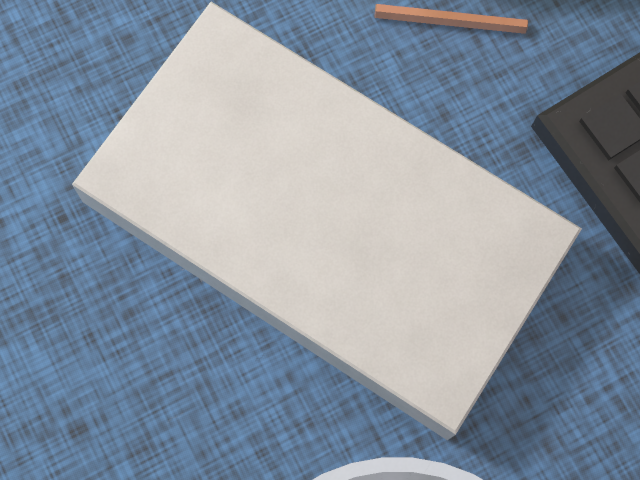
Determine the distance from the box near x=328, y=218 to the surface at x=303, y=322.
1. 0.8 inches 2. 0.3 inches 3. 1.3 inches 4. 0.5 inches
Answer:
3
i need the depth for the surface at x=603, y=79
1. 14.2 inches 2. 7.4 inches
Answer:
1
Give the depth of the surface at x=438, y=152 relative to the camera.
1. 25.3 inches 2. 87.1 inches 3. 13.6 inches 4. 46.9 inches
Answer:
3
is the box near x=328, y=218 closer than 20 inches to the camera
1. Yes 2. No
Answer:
1
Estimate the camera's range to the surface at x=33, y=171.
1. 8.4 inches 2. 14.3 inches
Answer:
2
